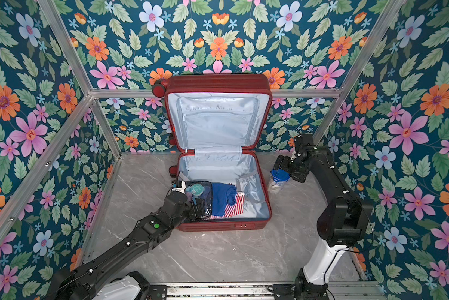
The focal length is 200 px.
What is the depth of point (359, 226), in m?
0.51
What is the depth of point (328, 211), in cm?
52.2
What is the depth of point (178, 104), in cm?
81.2
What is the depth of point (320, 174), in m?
0.60
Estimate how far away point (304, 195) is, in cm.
103.7
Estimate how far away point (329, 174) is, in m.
0.57
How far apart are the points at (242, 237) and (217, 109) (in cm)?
57.6
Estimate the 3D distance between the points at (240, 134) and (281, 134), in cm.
31.6
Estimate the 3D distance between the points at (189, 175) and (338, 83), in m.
0.84
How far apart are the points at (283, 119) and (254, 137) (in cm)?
21.5
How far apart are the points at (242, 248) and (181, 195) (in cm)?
42.9
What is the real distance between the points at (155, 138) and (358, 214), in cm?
99.4
